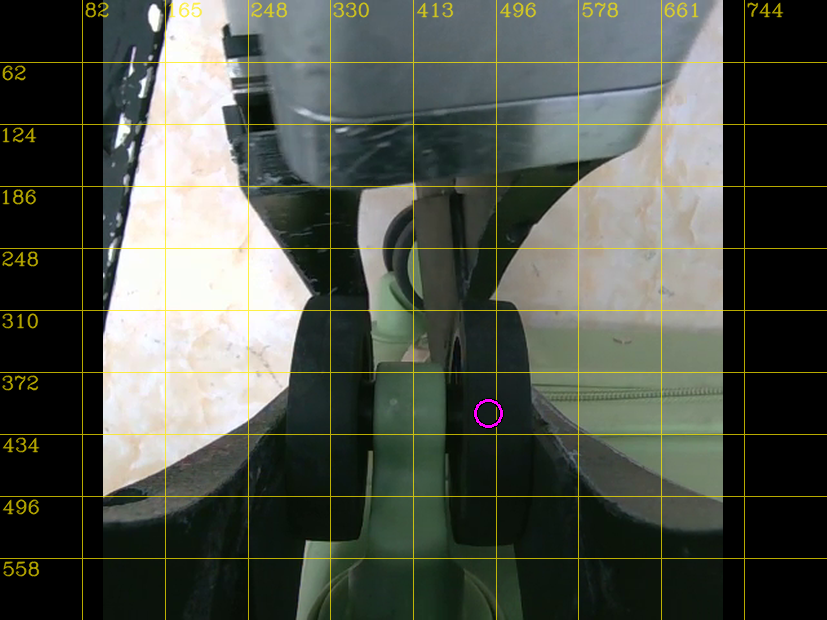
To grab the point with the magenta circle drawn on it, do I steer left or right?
right
